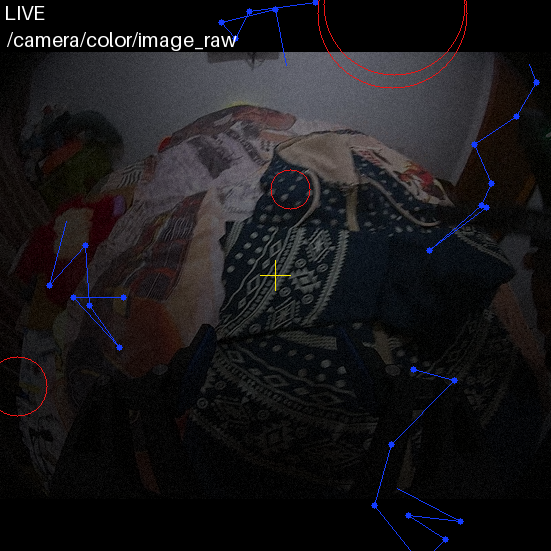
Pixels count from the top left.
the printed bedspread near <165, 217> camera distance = 33.3 centimetres
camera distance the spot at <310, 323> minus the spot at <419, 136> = -96.4 centimetres
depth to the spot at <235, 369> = 21.9 centimetres
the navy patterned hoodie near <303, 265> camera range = 27.9 centimetres
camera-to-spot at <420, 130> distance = 114.3 centimetres
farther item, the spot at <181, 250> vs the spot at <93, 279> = the spot at <181, 250>
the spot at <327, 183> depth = 30.5 centimetres
